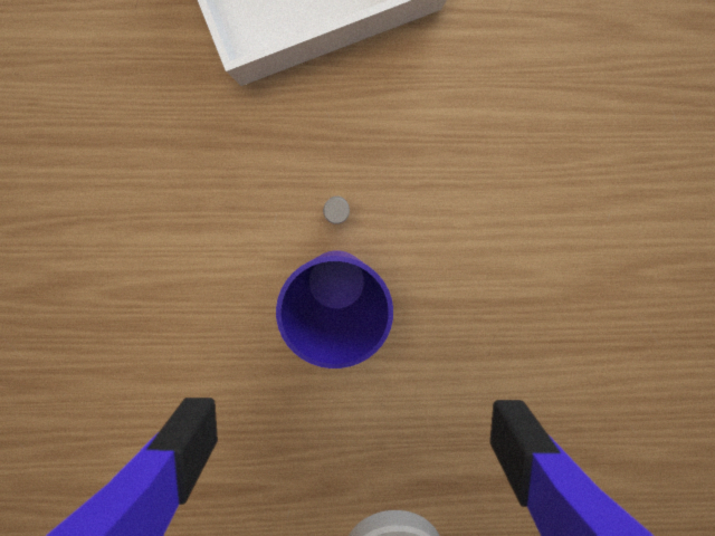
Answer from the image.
Fingertips to the cylinder: how far?
A) 17.6 centimeters
B) 10.9 centimeters
Answer: A
How far does the cup sit from the gripper fingertips?
A) 19.3 centimeters
B) 13.3 centimeters
C) 9.2 centimeters
D) 28.0 centimeters
Answer: A
How far sideways, vertically and forward or back is the point at 292,2 from the tool tip?
A) right 4.3 centimeters, up 19.0 centimeters, forward 20.1 centimeters
B) right 4.3 centimeters, down 19.0 centimeters, forward 20.1 centimeters
C) left 4.3 centimeters, up 19.0 centimeters, forward 20.1 centimeters
D) left 4.3 centimeters, down 19.0 centimeters, forward 20.1 centimeters
Answer: C
Calculate the end-effector-frame translation, excluding approach, that aligns the gripper with the point at 594,245.
A) left 18.7 centimeters, down 2.2 centimeters
B) right 18.7 centimeters, down 2.2 centimeters
C) right 18.7 centimeters, up 2.2 centimeters
D) left 18.7 centimeters, up 2.2 centimeters
Answer: C
Give me the side offset to the point at 690,299, measured from the fingertips.
A) left 27.2 centimeters
B) right 27.2 centimeters
Answer: B
